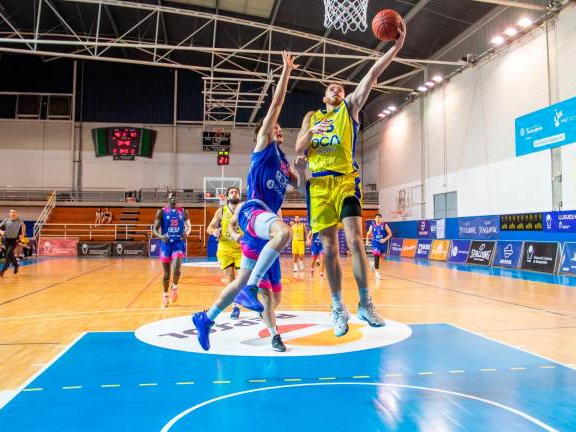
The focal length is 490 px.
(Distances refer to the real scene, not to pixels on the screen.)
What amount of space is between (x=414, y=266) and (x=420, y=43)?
1065 centimetres

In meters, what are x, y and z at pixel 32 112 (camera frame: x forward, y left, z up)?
(32.78, 16.63, 6.76)

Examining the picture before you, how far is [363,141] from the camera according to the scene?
111 ft

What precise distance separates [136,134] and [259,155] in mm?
30434

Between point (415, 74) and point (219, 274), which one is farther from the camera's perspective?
point (415, 74)

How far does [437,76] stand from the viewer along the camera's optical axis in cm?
2169

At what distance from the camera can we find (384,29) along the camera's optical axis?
425 cm

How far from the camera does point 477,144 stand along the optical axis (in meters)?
19.5

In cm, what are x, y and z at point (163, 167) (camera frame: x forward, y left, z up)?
(3332, 835, 327)

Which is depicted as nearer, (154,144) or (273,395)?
(273,395)

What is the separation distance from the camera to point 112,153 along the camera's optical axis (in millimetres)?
32787

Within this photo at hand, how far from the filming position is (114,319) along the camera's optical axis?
6.53 meters

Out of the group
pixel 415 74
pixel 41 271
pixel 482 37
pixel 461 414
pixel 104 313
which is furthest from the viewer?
pixel 415 74

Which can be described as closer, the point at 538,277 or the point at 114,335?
the point at 114,335

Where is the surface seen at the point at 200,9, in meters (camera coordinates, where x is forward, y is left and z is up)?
(23.78, 4.20, 9.98)

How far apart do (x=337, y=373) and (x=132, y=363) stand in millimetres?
1701

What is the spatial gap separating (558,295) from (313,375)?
726cm

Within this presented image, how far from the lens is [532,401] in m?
2.96

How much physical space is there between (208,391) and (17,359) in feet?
6.92

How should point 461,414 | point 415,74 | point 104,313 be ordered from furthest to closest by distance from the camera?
1. point 415,74
2. point 104,313
3. point 461,414

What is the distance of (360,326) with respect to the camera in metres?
5.62

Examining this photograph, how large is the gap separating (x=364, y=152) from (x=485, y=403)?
3135 centimetres

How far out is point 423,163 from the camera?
24.1 meters
